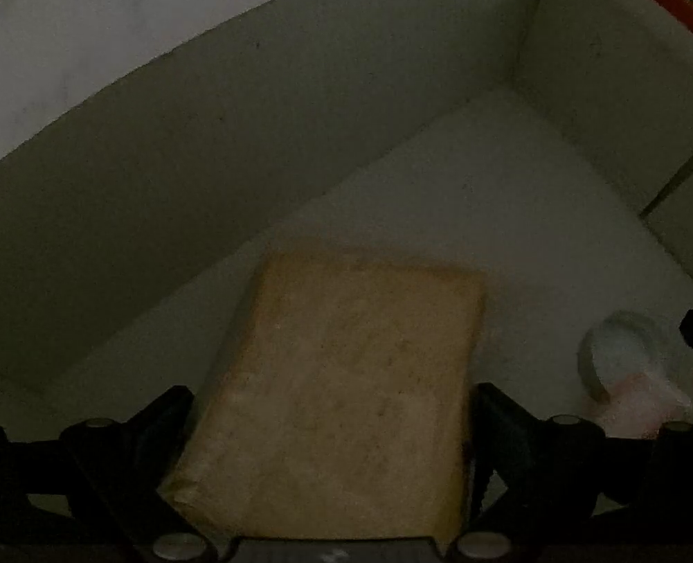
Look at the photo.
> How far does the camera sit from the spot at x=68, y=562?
Approximately 5.3 cm
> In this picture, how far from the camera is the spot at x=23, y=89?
Approximately 25.7 cm
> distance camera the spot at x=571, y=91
Approximately 21.5 cm
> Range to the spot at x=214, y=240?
Approximately 20.0 cm
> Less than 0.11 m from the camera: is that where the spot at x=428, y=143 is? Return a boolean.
False
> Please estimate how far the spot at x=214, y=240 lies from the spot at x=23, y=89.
Approximately 18.6 cm
